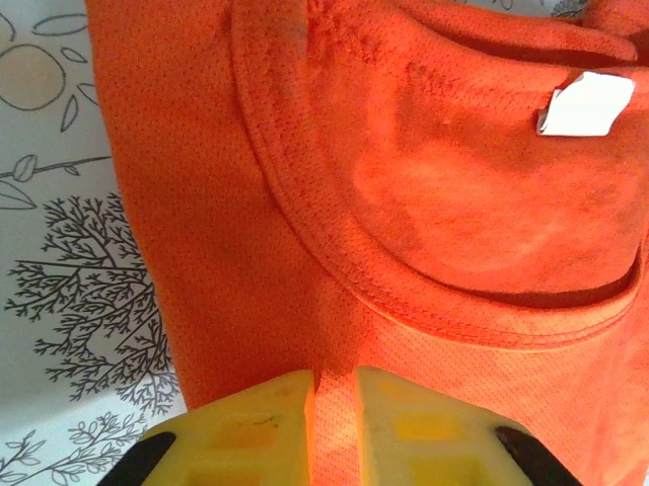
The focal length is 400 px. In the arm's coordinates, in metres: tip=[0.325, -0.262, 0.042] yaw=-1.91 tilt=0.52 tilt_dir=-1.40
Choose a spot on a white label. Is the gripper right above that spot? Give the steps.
White label: pixel (582, 110)
Where the gripper would land: (319, 369)
Error right in the picture ≈ 0.079 m
Error up in the picture ≈ 0.066 m
Picture right, in the arm's axes = (cos(yaw), sin(yaw)) = (cos(-1.91), sin(-1.91)) = (-0.333, -0.943)
Picture up, in the arm's axes = (-sin(yaw), cos(yaw)) = (0.943, -0.333)
Move = error right × picture right + error up × picture up = 0.079 × (-0.333, -0.943) + 0.066 × (0.943, -0.333) = (0.036, -0.096) m
Target = tip + move = (0.325, -0.262) + (0.036, -0.096) = (0.361, -0.358) m
Distance to move = √(0.036² + (-0.096)²) = 0.103 m
Lined up (within 0.02 m)? 0.103 ≥ 0.02, so no
